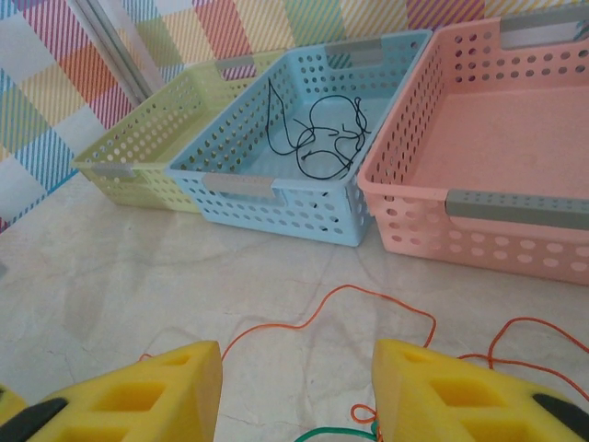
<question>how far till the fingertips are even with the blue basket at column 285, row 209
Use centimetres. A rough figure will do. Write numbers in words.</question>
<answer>Twenty-three centimetres.</answer>
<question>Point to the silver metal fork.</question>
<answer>Not in frame.</answer>
